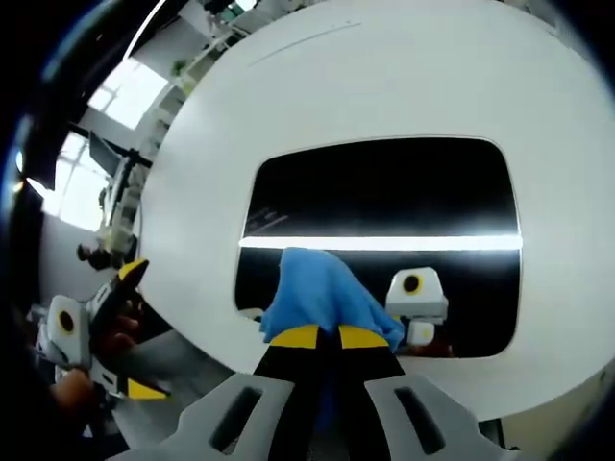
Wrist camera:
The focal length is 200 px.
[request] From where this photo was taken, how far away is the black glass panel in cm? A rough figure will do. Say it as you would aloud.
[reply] thirteen centimetres
